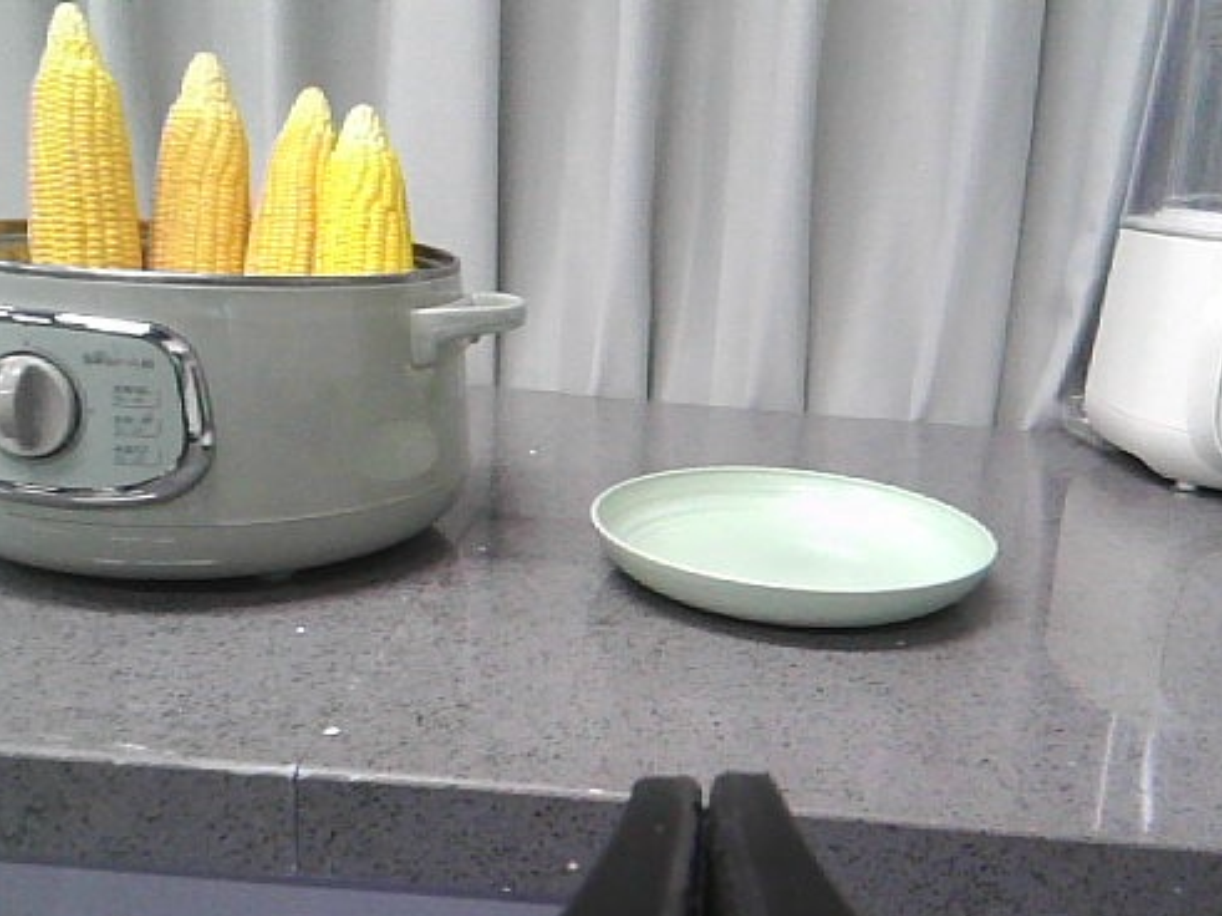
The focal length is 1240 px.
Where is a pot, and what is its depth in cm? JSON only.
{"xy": [120, 421], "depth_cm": 48.2}
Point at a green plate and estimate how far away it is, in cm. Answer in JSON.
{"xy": [762, 546], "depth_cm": 64.2}
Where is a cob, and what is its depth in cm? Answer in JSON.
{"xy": [80, 163], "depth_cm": 59.5}
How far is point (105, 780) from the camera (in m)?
0.407
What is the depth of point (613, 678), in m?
0.492
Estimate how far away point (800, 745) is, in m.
0.449
